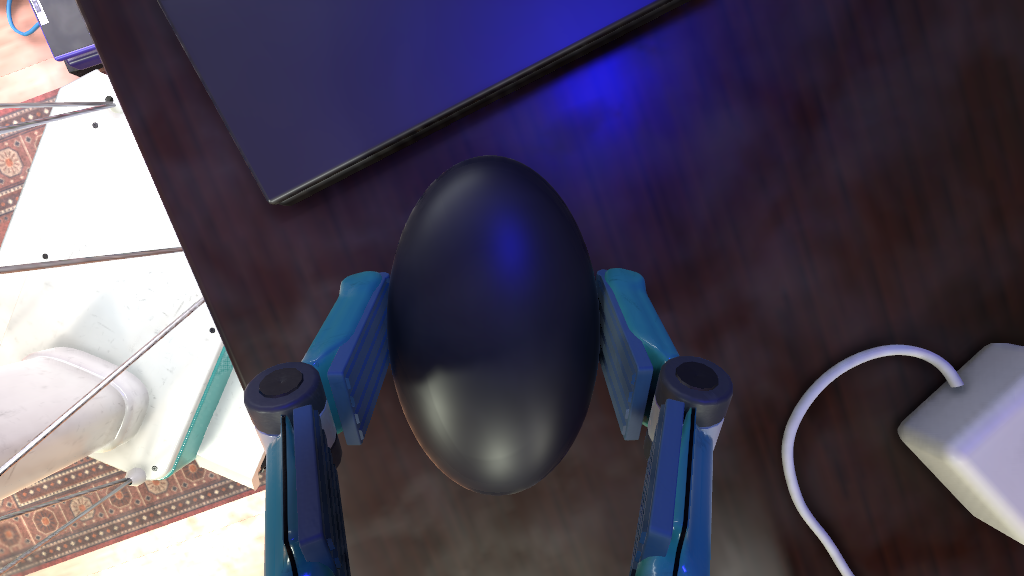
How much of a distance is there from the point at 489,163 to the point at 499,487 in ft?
0.296

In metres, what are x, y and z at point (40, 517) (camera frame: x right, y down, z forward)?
(-0.947, 0.461, 0.940)

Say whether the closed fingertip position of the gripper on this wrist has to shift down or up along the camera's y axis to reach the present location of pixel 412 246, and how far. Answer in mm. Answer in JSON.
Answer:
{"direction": "up", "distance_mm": 22}

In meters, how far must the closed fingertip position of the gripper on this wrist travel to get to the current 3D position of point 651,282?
0.078

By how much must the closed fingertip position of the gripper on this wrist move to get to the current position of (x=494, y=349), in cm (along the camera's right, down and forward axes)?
(0.1, 0.5, -1.6)

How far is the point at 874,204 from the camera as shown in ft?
0.597

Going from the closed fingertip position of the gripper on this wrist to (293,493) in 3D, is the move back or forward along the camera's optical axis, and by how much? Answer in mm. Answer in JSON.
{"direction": "back", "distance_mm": 59}

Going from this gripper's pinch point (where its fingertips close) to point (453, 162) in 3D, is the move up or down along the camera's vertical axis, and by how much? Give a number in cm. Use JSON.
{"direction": "up", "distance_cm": 5.9}

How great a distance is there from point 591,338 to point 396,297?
5.4cm

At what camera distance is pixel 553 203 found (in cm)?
12.7

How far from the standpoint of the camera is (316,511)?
0.074 metres

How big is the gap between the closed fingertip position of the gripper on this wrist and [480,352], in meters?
0.017

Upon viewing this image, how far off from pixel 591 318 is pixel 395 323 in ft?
0.176

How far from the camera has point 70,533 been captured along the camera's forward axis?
0.944 m

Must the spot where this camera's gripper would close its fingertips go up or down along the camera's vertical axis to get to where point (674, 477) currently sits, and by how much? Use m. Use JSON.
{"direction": "down", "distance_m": 0.021}

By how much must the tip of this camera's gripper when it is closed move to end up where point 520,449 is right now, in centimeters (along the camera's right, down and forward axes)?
(0.7, 3.3, -0.9)

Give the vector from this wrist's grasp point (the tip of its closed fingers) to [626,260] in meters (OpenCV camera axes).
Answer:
(0.050, -0.022, 0.047)

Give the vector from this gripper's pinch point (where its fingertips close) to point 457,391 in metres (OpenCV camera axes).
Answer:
(-0.009, 0.016, -0.014)

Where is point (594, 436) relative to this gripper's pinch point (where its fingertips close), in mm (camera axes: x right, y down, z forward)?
(39, 49, 53)

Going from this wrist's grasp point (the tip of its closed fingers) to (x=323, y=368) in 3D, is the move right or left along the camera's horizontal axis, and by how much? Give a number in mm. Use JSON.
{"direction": "left", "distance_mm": 38}
